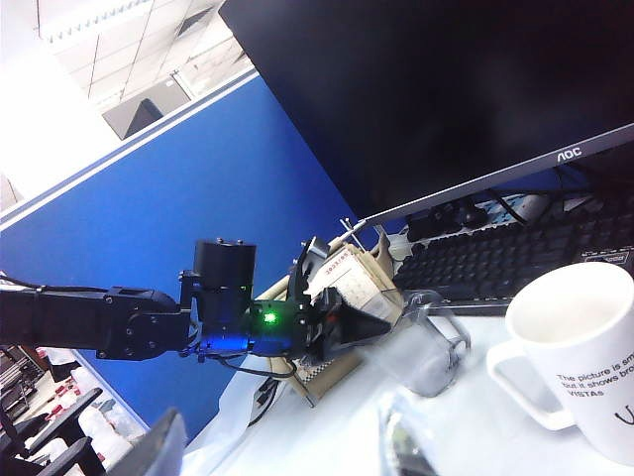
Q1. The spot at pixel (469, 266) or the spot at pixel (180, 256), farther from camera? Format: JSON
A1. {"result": "spot at pixel (180, 256)"}

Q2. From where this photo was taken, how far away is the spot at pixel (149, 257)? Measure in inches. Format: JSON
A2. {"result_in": 29.9}

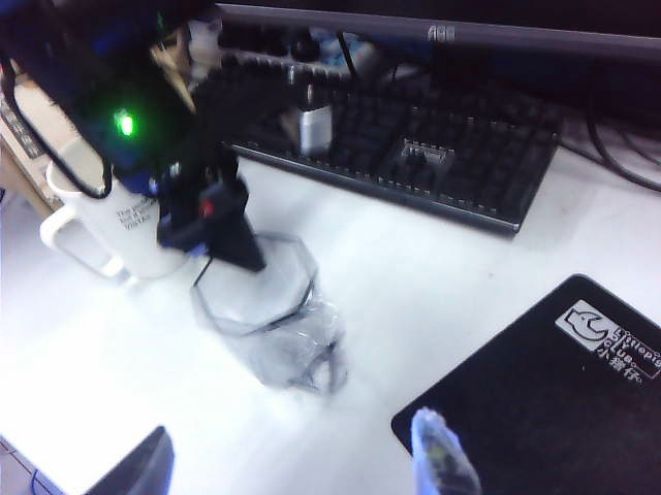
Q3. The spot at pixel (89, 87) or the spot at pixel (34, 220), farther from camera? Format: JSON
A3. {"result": "spot at pixel (34, 220)"}

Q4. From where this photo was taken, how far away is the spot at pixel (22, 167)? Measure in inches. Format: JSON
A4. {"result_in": 18.6}

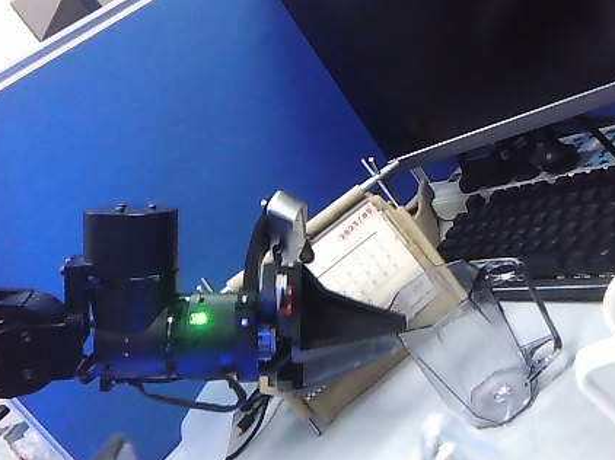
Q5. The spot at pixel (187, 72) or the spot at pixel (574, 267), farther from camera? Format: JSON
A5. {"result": "spot at pixel (187, 72)"}

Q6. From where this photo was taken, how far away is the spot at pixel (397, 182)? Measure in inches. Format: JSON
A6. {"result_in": 38.9}

